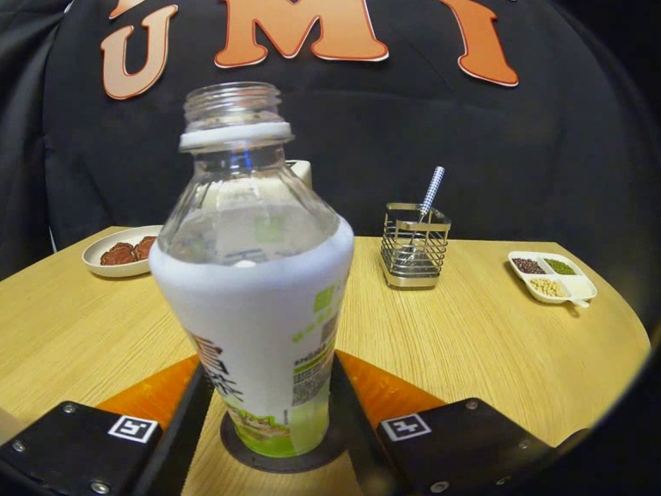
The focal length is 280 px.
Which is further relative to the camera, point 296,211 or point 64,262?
point 64,262

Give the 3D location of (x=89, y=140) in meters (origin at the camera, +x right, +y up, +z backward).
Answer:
(-0.698, 0.378, -0.553)

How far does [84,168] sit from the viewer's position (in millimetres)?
598

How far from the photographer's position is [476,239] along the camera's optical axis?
0.54 meters

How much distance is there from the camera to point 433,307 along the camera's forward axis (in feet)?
1.03

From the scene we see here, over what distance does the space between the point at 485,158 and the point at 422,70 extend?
22.2 cm

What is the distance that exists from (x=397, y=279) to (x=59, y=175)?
1.10 metres

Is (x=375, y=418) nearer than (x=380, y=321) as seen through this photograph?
Yes

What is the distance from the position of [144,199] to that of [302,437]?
737 millimetres

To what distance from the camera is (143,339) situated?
0.25 meters

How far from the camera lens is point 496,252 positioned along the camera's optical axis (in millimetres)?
457

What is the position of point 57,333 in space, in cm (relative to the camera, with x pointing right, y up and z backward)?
(-35.3, -14.1, -22.4)

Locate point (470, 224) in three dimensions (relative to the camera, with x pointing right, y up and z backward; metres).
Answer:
(0.291, 0.051, -0.529)

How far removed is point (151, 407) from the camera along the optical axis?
0.07 metres

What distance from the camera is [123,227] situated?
2.164 feet

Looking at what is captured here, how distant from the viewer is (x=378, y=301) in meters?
0.32

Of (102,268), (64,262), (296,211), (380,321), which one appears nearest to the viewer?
(296,211)

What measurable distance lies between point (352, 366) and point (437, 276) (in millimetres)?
253

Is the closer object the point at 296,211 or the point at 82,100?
the point at 296,211

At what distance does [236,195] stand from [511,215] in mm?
607

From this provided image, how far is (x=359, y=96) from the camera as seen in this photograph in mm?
445

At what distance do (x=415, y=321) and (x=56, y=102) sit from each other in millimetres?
1256

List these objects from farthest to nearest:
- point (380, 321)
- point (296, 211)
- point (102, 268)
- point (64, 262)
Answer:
point (64, 262)
point (102, 268)
point (380, 321)
point (296, 211)
